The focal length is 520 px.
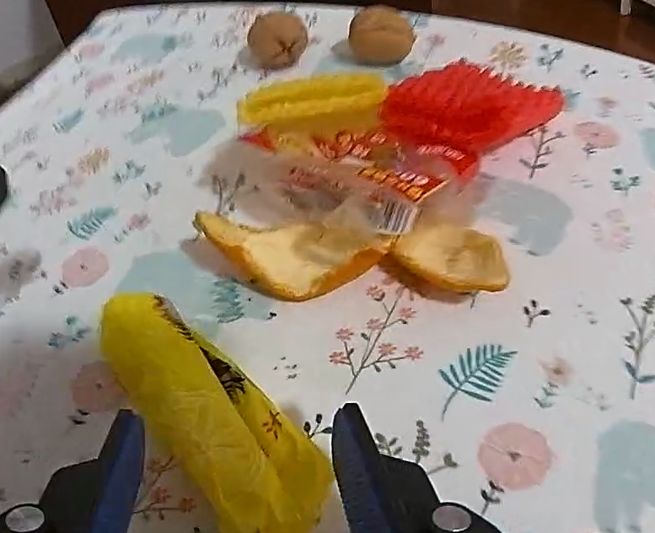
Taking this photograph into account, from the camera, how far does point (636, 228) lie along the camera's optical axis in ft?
0.623

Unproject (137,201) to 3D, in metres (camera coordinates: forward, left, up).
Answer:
(0.229, 0.087, 0.031)

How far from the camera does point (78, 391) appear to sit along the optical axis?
0.165m

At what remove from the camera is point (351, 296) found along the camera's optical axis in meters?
0.184

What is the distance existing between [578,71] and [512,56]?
0.129 feet

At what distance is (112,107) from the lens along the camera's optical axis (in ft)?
0.953

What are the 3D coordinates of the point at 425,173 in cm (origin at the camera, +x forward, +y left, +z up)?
(16.9, -3.3, 3.1)

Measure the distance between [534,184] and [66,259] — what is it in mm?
207

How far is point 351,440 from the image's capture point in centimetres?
10.6

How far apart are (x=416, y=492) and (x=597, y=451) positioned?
84 millimetres

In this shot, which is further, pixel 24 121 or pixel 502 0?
pixel 502 0

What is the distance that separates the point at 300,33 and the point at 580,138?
16.1 cm

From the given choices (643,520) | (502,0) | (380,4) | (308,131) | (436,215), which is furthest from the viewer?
(502,0)

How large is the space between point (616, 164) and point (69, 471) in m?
0.243

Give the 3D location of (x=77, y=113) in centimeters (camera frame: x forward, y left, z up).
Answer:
(29.4, 15.6, 10.0)

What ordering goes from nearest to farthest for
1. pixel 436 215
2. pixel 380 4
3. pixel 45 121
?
pixel 436 215 < pixel 45 121 < pixel 380 4

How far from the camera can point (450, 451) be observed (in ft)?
0.471

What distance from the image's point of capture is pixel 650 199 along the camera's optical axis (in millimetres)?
199

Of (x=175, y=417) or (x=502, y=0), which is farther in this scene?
(x=502, y=0)

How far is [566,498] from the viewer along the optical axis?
12.9 centimetres

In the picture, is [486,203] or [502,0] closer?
[486,203]

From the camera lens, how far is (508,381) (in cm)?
15.7

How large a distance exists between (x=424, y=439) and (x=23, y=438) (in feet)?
0.444
